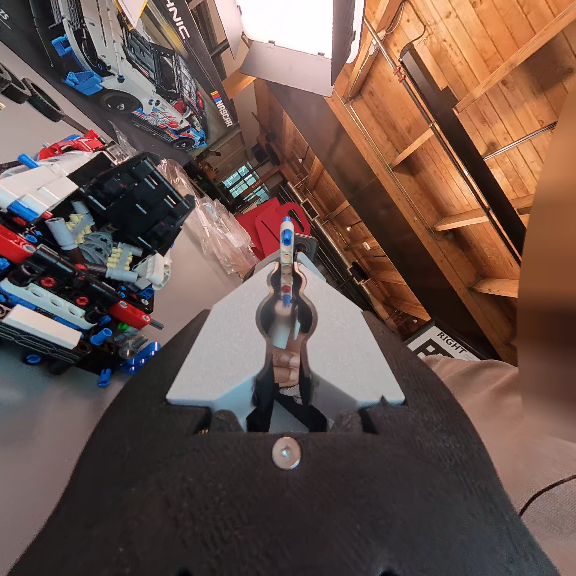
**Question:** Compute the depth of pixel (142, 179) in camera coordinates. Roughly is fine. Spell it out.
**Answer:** sixteen centimetres

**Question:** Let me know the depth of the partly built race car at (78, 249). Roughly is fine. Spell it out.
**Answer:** fourteen centimetres

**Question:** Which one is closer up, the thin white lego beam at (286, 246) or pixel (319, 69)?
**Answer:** the thin white lego beam at (286, 246)

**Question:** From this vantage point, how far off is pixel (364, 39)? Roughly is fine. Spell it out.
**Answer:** two hundred ninety-six centimetres

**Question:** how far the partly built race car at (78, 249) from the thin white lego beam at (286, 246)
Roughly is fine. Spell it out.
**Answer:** twelve centimetres

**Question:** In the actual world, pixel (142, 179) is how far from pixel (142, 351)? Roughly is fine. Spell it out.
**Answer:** eleven centimetres

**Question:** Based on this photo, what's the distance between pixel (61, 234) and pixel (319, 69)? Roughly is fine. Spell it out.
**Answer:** sixty-one centimetres

